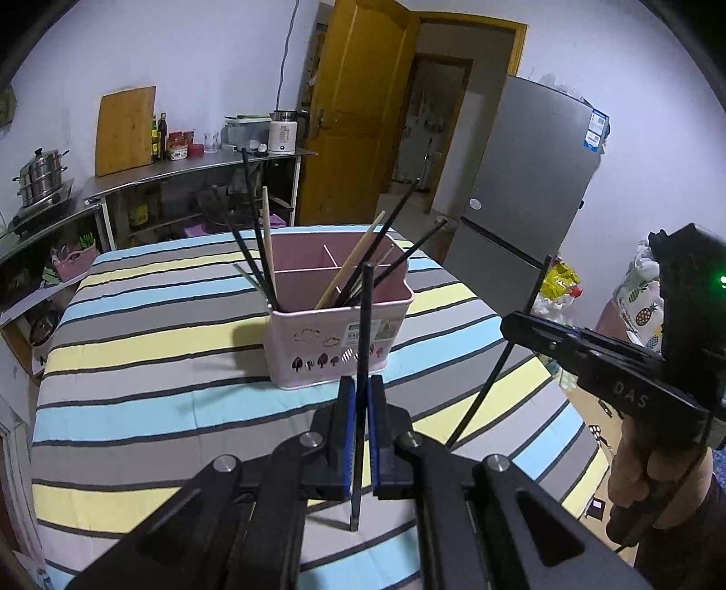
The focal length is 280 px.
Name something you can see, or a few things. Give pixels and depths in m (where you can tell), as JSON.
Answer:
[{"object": "pink utensil basket", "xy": [336, 344], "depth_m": 0.279}, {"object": "black chopstick", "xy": [363, 327]}, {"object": "grey fridge", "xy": [521, 204], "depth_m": 0.985}, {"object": "striped cloth", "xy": [159, 371], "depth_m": 0.261}]

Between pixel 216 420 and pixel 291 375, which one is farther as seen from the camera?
pixel 291 375

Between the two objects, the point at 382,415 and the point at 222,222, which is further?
the point at 222,222

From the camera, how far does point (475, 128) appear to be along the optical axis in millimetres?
2264

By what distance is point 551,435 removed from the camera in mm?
291

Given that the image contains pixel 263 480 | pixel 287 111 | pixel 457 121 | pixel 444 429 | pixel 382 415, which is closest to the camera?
pixel 263 480

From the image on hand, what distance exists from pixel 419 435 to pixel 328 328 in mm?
186

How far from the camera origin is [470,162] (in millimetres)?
2489

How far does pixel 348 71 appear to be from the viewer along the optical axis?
46.63 inches

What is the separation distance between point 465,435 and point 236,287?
37.6cm

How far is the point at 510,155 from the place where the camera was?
0.919 meters

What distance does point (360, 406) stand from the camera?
0.373ft

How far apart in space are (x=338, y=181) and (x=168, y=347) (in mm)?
1709

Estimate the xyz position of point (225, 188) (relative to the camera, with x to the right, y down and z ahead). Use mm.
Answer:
(-767, -710, 1359)

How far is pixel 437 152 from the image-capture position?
3443mm

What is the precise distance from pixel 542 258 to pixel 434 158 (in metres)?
3.197

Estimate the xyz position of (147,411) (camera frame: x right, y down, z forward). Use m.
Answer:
(-0.227, 0.107, 0.221)

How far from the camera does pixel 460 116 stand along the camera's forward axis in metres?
2.307
